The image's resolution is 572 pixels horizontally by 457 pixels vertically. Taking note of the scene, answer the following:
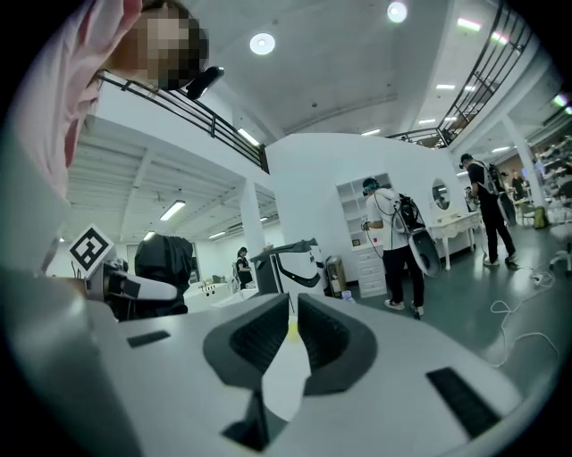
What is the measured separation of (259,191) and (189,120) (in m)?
1.85

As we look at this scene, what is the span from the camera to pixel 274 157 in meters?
3.10

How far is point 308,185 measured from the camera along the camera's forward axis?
2.69m

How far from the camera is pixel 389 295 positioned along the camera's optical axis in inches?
60.05

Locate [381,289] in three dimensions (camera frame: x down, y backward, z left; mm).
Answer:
(911, -1653, -1355)

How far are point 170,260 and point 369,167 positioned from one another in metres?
2.94

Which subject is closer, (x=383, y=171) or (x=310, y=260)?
(x=310, y=260)

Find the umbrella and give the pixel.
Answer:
(162,259)

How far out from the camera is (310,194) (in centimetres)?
266.1

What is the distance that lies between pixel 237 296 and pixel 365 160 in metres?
3.24

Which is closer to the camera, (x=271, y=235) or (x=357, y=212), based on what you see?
(x=357, y=212)

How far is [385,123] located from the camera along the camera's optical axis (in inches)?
196.04

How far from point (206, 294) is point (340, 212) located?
13.389 feet

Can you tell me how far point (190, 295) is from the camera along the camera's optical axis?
2928mm

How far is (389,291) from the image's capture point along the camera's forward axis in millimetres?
1628

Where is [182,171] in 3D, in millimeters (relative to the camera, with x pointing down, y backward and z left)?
(-954, -1861, 1804)

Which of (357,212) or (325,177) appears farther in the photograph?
(325,177)

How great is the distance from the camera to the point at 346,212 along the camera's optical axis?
2.25 metres
